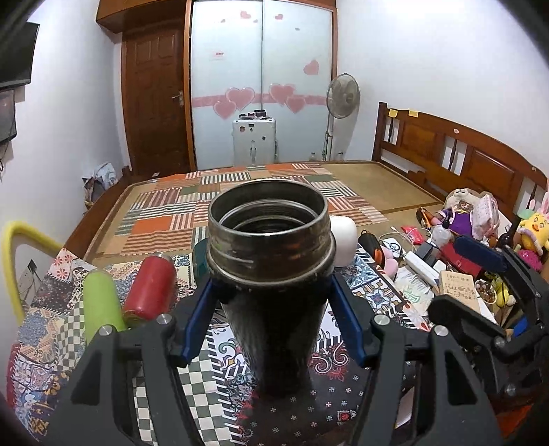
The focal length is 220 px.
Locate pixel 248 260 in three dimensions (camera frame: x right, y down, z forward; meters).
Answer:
(-0.009, 0.014, 0.078)

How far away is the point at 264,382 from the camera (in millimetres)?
150

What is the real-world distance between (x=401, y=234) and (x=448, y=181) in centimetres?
68.9

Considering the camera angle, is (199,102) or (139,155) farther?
(139,155)

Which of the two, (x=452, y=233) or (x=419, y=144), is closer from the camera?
(x=452, y=233)

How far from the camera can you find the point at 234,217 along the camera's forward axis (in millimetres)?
108

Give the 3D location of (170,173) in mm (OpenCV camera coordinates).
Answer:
(-1381, -661, 2568)

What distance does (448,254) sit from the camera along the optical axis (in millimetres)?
556

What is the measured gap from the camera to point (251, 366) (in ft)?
0.455

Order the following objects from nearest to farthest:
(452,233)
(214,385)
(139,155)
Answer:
(214,385) < (452,233) < (139,155)

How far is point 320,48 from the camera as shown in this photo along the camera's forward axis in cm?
169.7

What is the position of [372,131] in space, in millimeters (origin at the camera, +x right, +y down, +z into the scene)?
(867, -807, 1635)

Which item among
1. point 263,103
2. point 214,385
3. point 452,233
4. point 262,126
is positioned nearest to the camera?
point 214,385

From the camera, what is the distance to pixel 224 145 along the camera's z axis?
81.22 inches

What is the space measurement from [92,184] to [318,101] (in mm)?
2353

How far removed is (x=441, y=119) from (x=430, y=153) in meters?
0.258

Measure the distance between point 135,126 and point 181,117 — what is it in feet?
2.095

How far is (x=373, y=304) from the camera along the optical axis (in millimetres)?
279

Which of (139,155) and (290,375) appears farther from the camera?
(139,155)

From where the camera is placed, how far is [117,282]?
0.999 ft

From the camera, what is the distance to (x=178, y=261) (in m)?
0.364

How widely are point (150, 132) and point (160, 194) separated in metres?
1.810

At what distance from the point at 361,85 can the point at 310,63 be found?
1.998 feet
